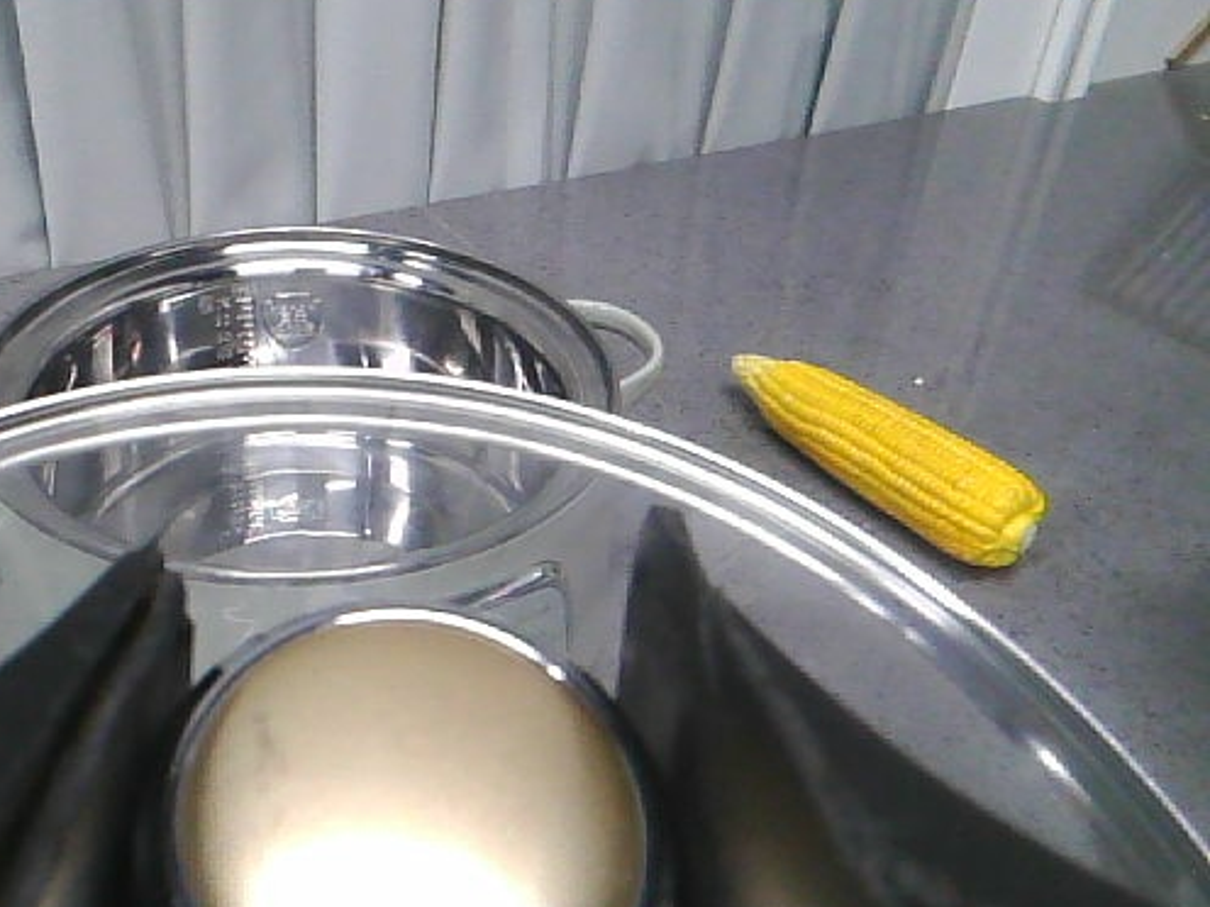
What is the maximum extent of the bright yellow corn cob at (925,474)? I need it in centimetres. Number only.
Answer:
18.4
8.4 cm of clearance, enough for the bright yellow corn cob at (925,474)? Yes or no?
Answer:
Yes.
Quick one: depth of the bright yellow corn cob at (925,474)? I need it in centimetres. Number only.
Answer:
56.2
